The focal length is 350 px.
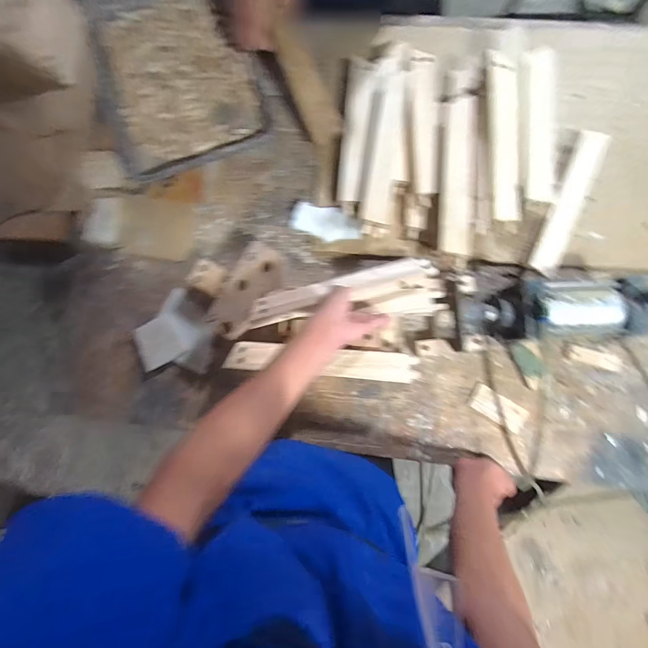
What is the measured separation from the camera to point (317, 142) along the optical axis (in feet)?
2.227

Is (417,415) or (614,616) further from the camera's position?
(614,616)

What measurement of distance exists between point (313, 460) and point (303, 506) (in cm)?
9.3

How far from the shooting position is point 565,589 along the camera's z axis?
1.185m

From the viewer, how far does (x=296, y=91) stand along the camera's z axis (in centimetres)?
66.4

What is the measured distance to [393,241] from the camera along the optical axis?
25.92 inches

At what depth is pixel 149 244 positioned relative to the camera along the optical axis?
0.689 m

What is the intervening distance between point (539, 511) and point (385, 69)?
1373 mm

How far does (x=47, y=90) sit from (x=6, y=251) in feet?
2.290

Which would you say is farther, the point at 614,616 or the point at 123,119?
the point at 614,616

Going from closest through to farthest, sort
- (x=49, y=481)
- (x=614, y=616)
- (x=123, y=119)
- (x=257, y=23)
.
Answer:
(x=257, y=23) < (x=123, y=119) < (x=614, y=616) < (x=49, y=481)

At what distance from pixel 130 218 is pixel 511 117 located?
2.404ft

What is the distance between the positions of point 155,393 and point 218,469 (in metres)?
0.380

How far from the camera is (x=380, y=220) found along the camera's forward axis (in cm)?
60.8

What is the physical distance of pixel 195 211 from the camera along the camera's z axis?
696mm

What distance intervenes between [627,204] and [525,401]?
413mm

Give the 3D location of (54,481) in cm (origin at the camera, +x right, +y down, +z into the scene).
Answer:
(-104.2, 61.1, 136.1)

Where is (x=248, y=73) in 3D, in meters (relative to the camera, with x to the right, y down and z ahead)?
(-0.154, -0.511, 0.717)

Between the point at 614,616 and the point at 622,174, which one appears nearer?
the point at 622,174

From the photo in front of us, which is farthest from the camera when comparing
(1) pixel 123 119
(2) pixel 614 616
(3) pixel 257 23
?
(2) pixel 614 616

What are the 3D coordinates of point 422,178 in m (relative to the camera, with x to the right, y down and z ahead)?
(0.177, -0.261, 0.633)

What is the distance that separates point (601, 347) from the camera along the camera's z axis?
61.9 centimetres

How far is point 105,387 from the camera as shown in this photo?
66.4cm
